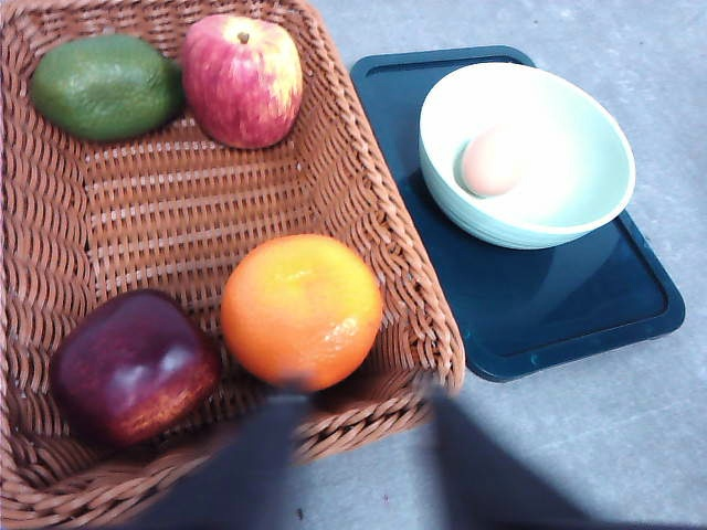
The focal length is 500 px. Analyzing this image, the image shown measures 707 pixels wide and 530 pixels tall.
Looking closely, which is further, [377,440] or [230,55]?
[230,55]

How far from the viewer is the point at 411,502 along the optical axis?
0.072 meters

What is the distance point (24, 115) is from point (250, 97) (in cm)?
12.1

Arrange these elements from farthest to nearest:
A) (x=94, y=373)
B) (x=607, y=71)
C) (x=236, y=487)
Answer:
(x=607, y=71) → (x=94, y=373) → (x=236, y=487)

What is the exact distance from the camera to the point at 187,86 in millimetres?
291

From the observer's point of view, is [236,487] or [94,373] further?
[94,373]

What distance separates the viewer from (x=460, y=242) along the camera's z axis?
0.334 m

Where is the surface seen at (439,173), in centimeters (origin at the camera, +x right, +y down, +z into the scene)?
(4.1, -5.2, 29.0)

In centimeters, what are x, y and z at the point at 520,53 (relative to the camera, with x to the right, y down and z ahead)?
(13.3, -18.3, 43.8)

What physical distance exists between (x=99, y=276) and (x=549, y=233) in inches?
9.66

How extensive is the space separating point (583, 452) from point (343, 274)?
0.561 ft

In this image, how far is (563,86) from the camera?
34.6 centimetres

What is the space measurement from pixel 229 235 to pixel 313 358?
0.117m

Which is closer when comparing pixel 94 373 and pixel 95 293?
pixel 94 373

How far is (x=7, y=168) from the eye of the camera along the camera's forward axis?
242 mm

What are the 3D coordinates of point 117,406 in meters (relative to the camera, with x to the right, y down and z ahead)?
(-0.096, 0.055, 0.194)

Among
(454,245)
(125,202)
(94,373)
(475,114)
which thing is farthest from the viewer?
(475,114)

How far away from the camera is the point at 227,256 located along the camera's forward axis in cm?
29.0

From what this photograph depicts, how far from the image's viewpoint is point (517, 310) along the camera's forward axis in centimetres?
31.4

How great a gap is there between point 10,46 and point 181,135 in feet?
0.329

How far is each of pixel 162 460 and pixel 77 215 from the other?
0.156 meters

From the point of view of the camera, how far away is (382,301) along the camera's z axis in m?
0.261

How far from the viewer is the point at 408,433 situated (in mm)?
92
